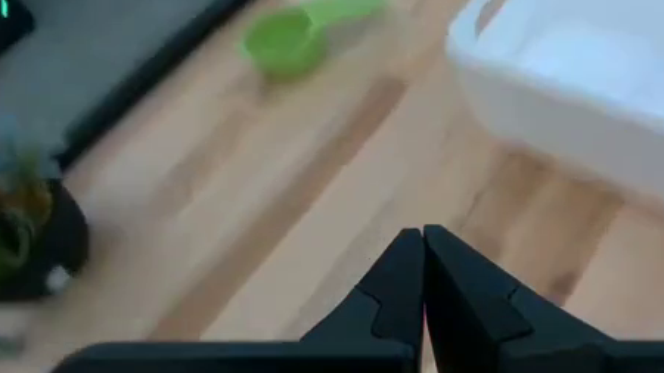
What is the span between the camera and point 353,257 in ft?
1.098

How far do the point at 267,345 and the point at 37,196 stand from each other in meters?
0.378

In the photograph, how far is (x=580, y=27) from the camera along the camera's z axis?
1.179ft

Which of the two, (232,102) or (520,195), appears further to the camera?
(232,102)

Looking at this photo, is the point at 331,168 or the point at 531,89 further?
the point at 331,168

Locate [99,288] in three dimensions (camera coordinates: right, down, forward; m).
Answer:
(-0.174, 0.076, 0.379)

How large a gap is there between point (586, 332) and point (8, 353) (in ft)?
1.334

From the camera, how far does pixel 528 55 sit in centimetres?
36.3

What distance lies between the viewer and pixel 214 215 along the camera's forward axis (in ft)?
1.273

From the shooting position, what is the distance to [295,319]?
1.067ft

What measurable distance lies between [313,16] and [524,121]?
0.692ft

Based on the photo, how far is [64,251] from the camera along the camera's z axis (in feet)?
1.222

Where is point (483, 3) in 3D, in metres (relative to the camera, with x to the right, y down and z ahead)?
(0.104, -0.126, 0.315)

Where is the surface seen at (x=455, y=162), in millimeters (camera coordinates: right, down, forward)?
(91, -18, 347)

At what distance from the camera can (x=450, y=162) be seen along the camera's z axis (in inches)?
13.68

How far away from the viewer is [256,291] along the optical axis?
1.134 ft

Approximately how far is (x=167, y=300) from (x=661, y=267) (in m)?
0.330

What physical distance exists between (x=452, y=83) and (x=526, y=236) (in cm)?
14.4

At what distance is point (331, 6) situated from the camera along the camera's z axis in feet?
1.387

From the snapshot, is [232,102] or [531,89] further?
[232,102]

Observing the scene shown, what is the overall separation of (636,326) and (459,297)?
0.824 ft
